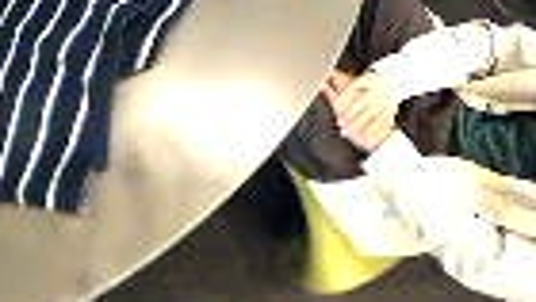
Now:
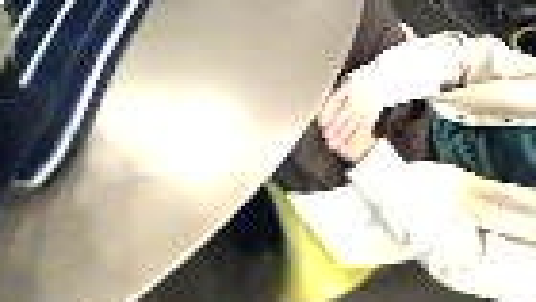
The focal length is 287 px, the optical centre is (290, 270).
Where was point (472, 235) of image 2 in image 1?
[491, 233]
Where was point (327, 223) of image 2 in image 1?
[345, 212]
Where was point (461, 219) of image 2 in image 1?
[480, 217]
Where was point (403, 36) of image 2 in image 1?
[431, 24]
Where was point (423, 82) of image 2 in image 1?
[448, 72]
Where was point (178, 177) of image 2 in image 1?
[175, 165]
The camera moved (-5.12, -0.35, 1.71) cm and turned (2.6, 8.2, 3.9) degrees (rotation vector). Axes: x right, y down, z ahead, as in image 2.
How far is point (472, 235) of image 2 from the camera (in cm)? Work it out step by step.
Match in image 1: (491, 233)
Lens distortion: too large to triangulate
Estimated depth ≈ 45.1 cm
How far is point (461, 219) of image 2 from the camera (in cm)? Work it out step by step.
Match in image 1: (480, 217)
Lens distortion: too large to triangulate
Estimated depth ≈ 45.5 cm
